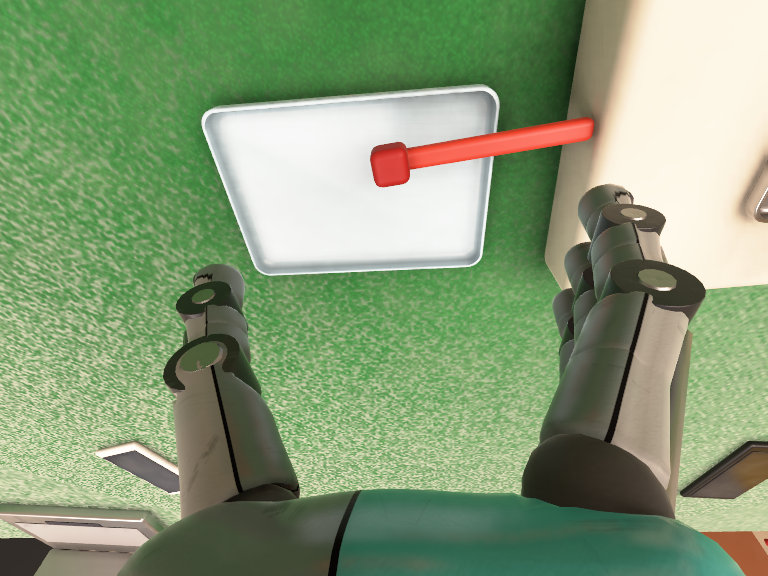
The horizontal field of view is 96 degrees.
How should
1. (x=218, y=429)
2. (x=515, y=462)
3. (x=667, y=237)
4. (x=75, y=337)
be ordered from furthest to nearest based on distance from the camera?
(x=515, y=462) > (x=75, y=337) > (x=667, y=237) > (x=218, y=429)

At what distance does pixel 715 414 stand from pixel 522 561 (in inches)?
18.98

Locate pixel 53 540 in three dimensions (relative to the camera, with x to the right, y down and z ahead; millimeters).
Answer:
(-624, 476, 651)

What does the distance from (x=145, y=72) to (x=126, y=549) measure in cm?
88.5

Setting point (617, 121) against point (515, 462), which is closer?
point (617, 121)

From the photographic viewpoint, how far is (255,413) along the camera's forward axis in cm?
7.3

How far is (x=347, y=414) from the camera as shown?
1.261ft

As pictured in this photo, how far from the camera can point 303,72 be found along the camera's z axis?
182mm

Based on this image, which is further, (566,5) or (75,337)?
(75,337)

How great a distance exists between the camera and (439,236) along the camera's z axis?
0.778 feet

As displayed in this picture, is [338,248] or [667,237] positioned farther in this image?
[338,248]

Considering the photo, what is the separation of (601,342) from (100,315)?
37.4 cm

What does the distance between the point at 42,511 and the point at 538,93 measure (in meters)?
0.906

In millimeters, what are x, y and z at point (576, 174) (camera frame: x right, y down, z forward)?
(101, -59, 180)

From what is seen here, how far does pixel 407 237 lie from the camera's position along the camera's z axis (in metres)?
0.238

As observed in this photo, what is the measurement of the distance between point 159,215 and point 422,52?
19.8 centimetres

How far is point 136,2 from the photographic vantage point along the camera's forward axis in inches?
6.56

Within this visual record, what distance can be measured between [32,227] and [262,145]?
0.190m

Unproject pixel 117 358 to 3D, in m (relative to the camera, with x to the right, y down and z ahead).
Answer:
(-0.260, 0.069, 0.337)

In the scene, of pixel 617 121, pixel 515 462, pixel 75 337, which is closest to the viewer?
pixel 617 121

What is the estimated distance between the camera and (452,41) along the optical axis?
17.2 centimetres

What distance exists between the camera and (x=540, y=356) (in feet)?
1.029

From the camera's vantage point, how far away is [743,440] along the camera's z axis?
0.389 meters
